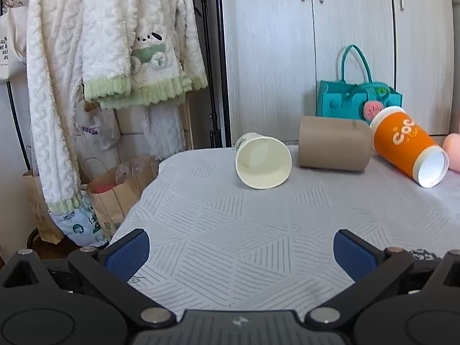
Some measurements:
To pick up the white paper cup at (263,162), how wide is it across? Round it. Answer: 7 cm
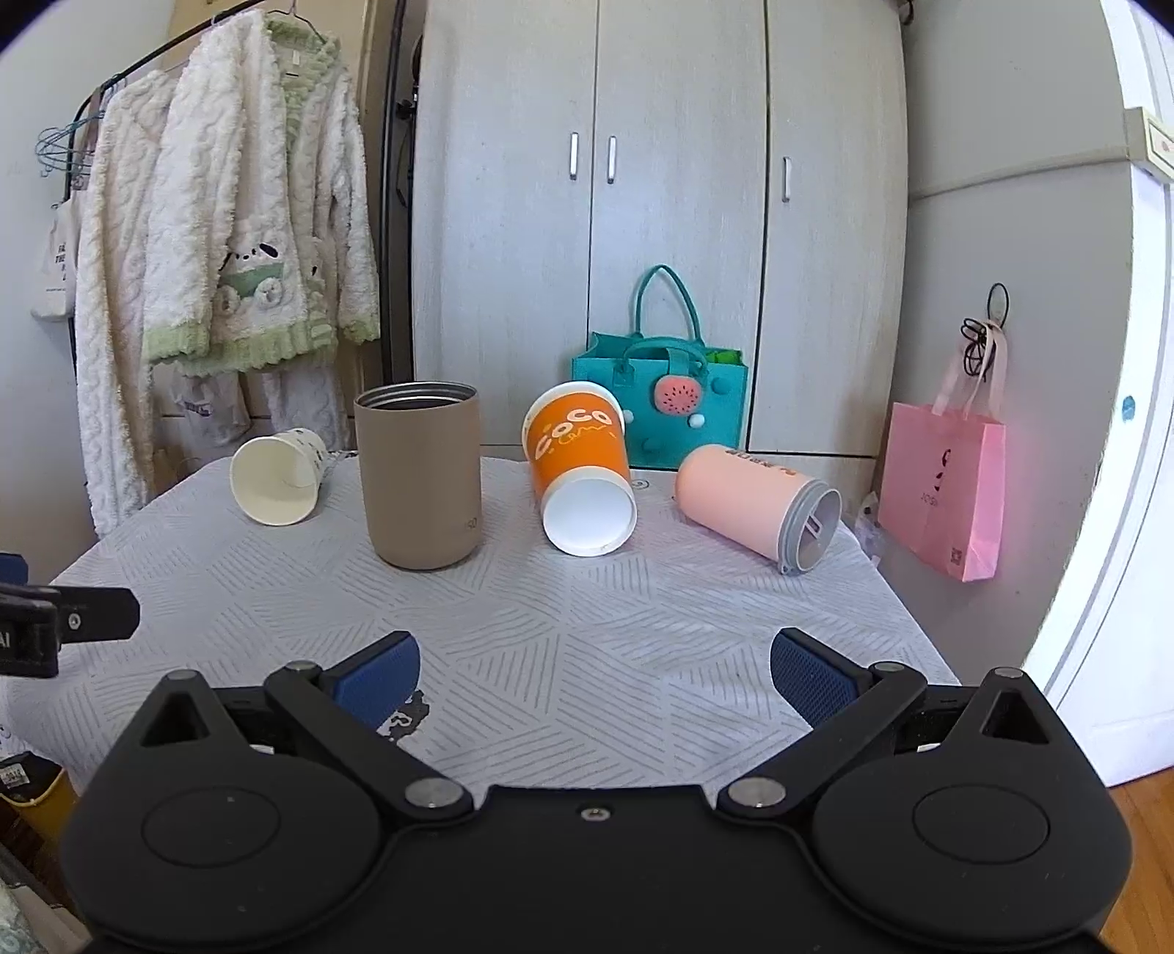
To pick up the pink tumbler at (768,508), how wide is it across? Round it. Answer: 6 cm
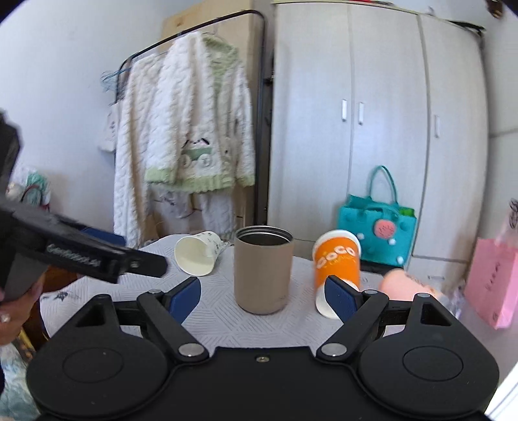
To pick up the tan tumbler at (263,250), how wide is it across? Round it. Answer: 7 cm
